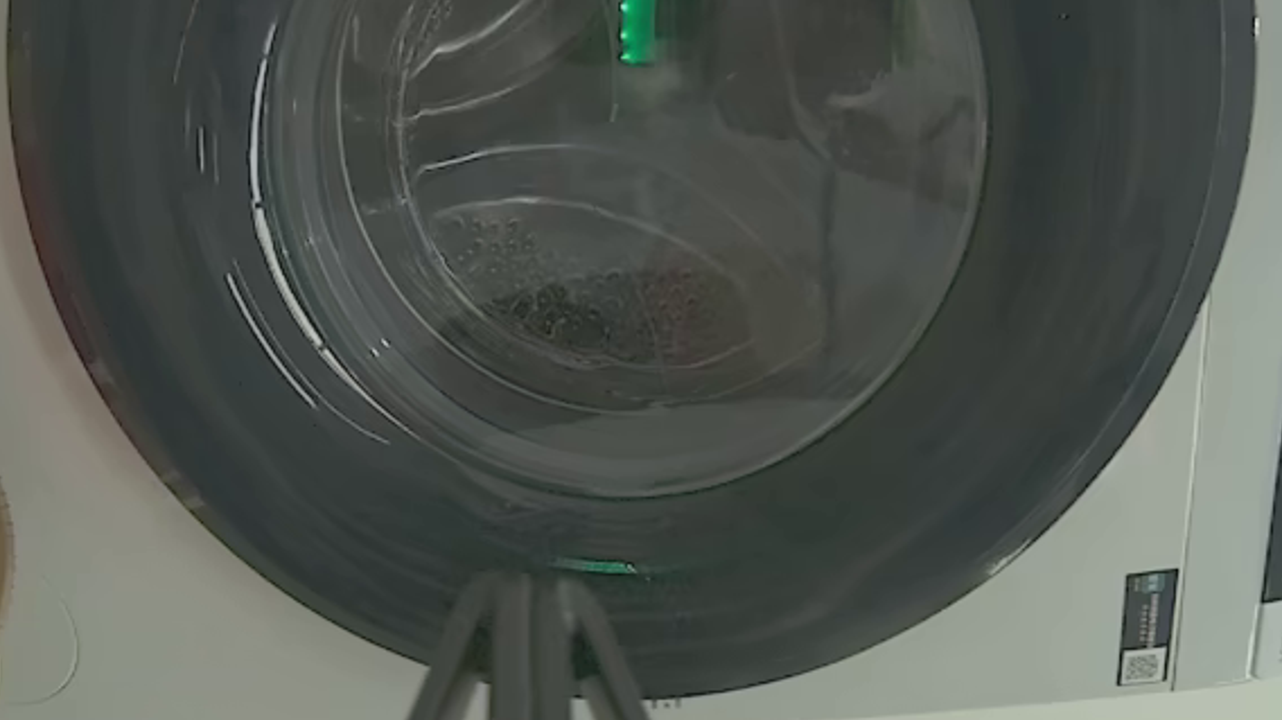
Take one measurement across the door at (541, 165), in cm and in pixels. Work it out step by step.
Real size ≈ 46.6 cm
Edge pixels: (19, 165), (1240, 165)
Apparent size = 1240 − 19 = 1221 px
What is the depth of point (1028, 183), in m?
0.421
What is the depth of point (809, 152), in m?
0.461
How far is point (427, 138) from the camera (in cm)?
48.7
